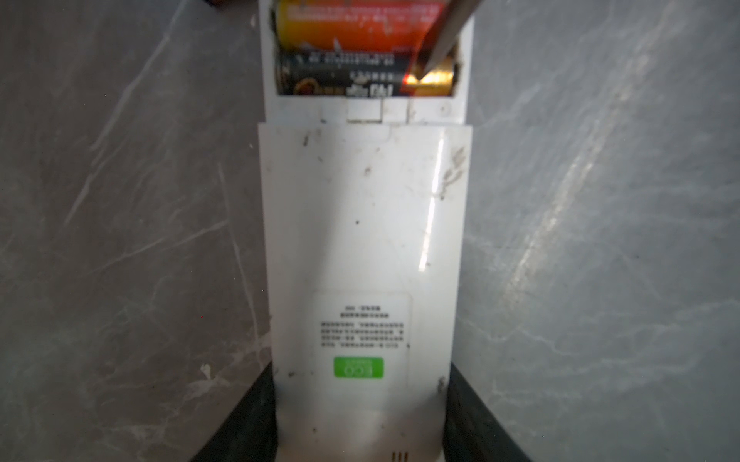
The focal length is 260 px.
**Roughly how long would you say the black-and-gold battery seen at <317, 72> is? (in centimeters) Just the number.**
4.5

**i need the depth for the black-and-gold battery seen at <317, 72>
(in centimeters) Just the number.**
6.5

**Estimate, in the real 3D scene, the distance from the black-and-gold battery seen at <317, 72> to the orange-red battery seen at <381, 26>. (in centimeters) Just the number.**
1.8

